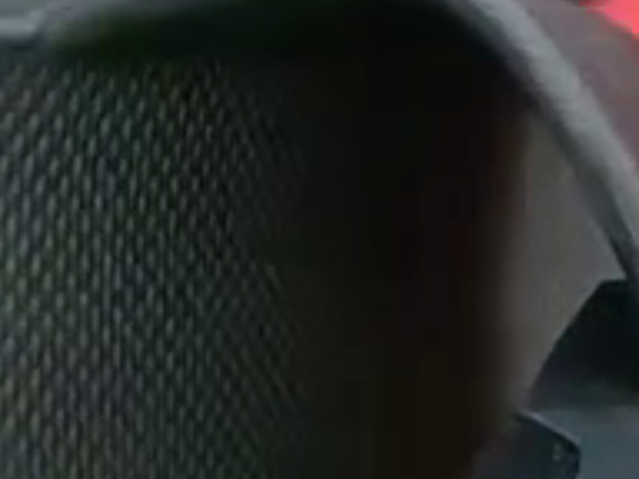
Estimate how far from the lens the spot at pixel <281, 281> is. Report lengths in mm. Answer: about 143 millimeters
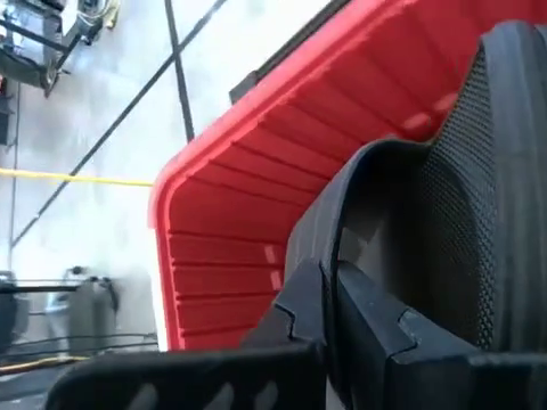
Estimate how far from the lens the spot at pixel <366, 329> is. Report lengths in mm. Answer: about 69 millimeters
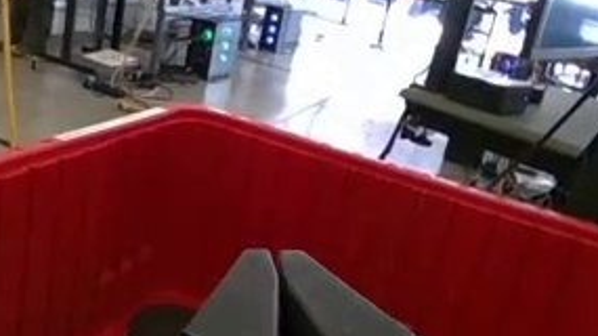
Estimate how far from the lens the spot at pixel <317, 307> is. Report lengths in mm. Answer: about 84 millimeters
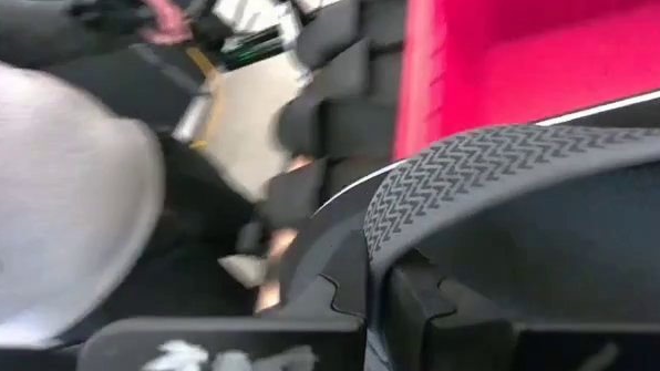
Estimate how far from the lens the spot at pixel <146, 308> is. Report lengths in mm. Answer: about 656 millimeters
